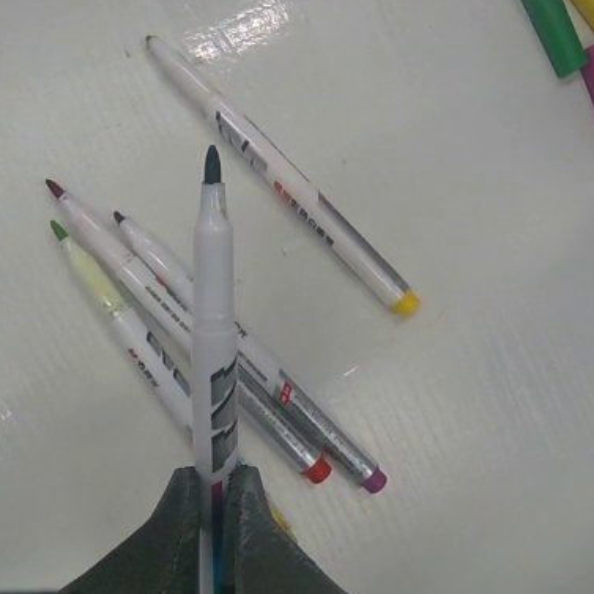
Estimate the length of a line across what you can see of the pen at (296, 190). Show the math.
Physical size ≈ 12.9 cm
Opposite edges: (147, 36), (413, 311)
Size in pixels = √((413 - 147)² + (311 - 36)²) = 383 px
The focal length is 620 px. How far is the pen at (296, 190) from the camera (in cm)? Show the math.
Depth = focal length · physical size / size in pixels = 620 · 12.9 / 383 = 20.9 cm
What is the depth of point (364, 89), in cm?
22.1
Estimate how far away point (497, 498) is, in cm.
24.0
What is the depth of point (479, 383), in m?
0.237
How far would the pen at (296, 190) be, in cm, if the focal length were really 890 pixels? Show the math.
Depth = focal length · physical size / size in pixels = 890 · 12.9 / 383 = 30.0 cm
